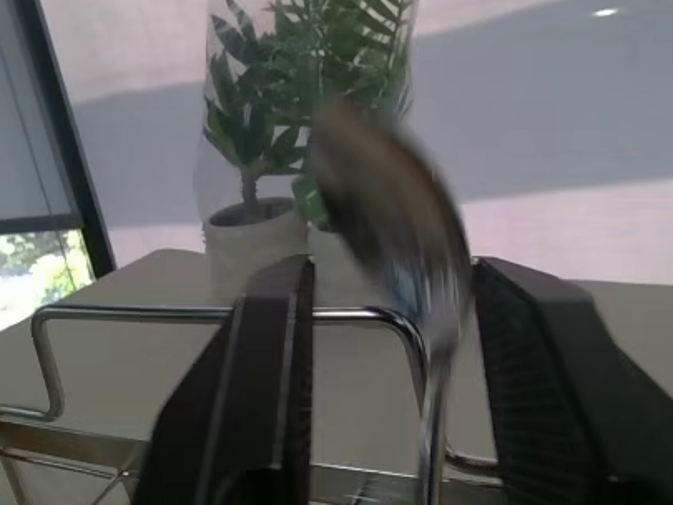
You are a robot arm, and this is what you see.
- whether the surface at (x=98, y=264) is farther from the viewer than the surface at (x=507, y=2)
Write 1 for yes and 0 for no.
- 1
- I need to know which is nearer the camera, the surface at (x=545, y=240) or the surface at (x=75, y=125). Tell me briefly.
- Should be the surface at (x=545, y=240).
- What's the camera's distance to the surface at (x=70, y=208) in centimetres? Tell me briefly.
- Roughly 104.3 cm from the viewpoint.
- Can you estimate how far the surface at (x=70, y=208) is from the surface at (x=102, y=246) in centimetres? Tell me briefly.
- 8.2 cm or so.
